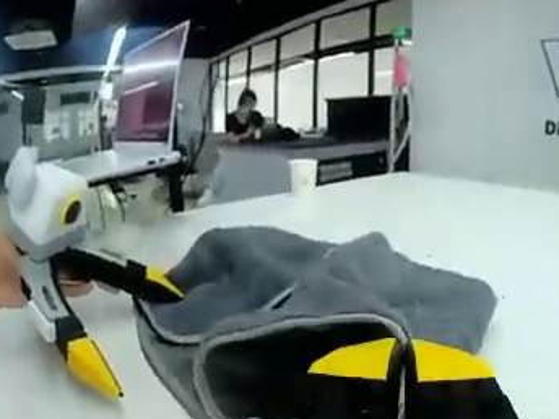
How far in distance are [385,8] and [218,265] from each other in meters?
4.06

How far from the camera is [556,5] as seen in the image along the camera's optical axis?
157.9 centimetres

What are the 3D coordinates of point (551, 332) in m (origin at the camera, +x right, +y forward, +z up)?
(0.228, 0.221, -0.118)

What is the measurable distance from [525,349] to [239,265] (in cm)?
28.3

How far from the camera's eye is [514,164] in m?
2.14

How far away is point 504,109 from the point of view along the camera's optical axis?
2.12 meters

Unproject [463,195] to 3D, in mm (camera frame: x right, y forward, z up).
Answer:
(448, 757, 31)

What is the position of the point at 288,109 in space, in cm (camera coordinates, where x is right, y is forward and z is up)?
(9.4, 514.9, 151.1)

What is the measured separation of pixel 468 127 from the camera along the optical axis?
2.33 meters

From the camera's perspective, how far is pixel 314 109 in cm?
469.4

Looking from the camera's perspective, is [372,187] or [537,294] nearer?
[537,294]

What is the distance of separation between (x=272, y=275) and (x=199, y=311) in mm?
85

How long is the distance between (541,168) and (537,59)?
2.797 ft

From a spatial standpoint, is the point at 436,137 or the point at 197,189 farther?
the point at 197,189

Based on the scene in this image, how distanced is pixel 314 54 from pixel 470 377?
196.15 inches

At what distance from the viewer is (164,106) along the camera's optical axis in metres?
0.61

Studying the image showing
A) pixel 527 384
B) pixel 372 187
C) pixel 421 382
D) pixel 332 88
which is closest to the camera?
pixel 421 382

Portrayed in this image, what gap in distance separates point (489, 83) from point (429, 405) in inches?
107.68

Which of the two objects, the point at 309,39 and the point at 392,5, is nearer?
the point at 392,5

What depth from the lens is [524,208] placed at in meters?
0.60

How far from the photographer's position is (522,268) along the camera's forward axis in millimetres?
349

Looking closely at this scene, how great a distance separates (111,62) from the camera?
4988mm

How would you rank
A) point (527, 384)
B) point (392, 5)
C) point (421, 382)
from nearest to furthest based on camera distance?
point (421, 382)
point (527, 384)
point (392, 5)
